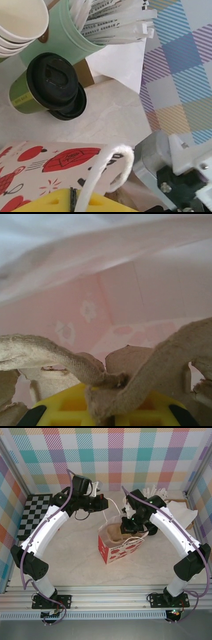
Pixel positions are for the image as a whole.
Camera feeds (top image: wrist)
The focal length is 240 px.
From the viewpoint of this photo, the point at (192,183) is 141 millimeters away.
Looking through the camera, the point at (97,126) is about 560 millimeters away.
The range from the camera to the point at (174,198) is 151 millimeters.
